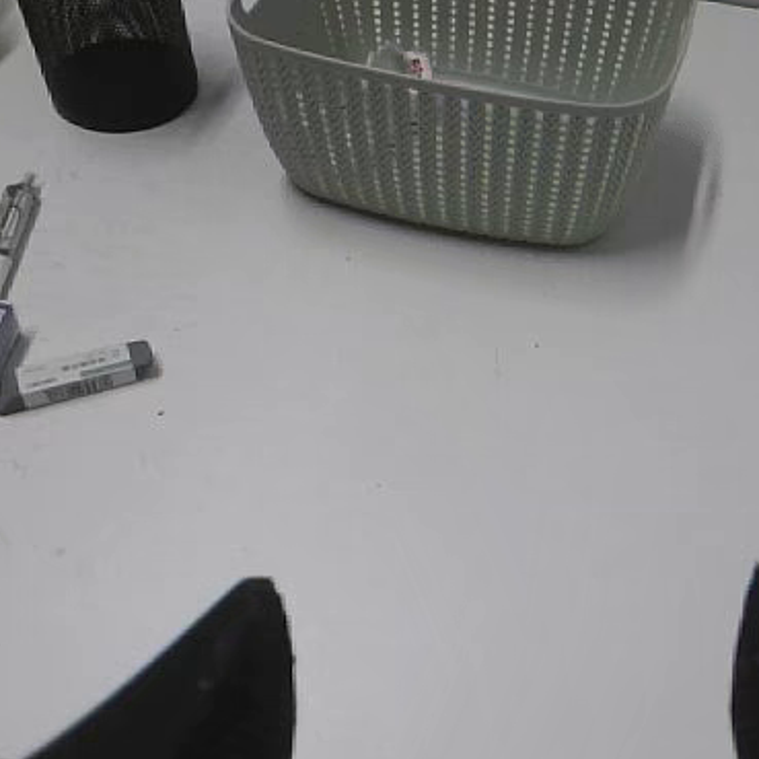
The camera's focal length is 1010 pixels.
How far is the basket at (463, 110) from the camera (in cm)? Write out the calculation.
Actual size: about 18.8 cm
Edges: (258, 117), (661, 117)
Size in pixels = 661 - 258 = 403 px
Distance = focal length * actual size / size in pixels = 1010 * 18.8 / 403 = 47.1 cm
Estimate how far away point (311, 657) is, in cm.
36.7
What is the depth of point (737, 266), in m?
0.507
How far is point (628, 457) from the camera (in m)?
0.430
